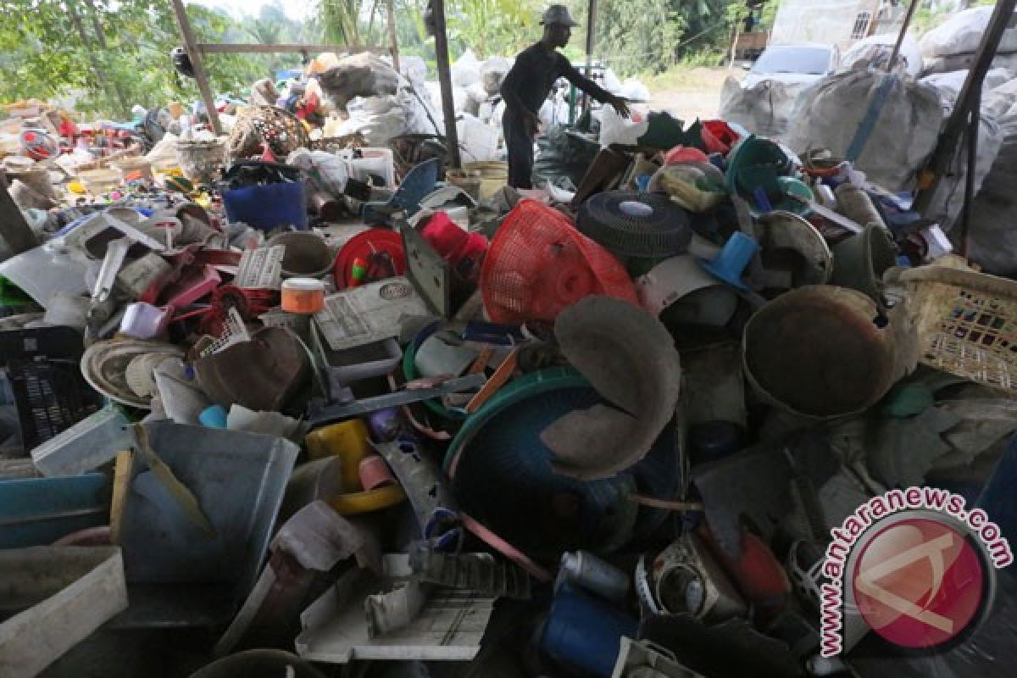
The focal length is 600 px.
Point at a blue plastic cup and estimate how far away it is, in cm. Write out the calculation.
Position in the image: (733, 259)
Opposite edges: (721, 280), (747, 236)
Apparent size = sqrt((747 - 721)^2 + (280 - 236)^2) = 51 px
Actual size ≈ 11.2 cm
Distance from the camera = focal length * actual size / apparent size = 600 * 11.2 / 51 = 131.8 cm
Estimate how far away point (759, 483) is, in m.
1.168
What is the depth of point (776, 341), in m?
1.292
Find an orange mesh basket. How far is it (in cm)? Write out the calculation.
Position in the image: (545, 268)
Opposite edges: (484, 265), (625, 269)
Apparent size = sqrt((625 - 484)^2 + (269 - 265)^2) = 141 px
Actual size ≈ 30.4 cm
Distance from the camera = focal length * actual size / apparent size = 600 * 30.4 / 141 = 129.4 cm
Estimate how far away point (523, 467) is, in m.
1.262
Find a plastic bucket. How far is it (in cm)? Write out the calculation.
Position in the image: (819, 352)
Opposite edges: (742, 346), (895, 360)
Apparent size = sqrt((895 - 742)^2 + (360 - 346)^2) = 154 px
Actual size ≈ 31.7 cm
Distance from the camera = focal length * actual size / apparent size = 600 * 31.7 / 154 = 123.5 cm
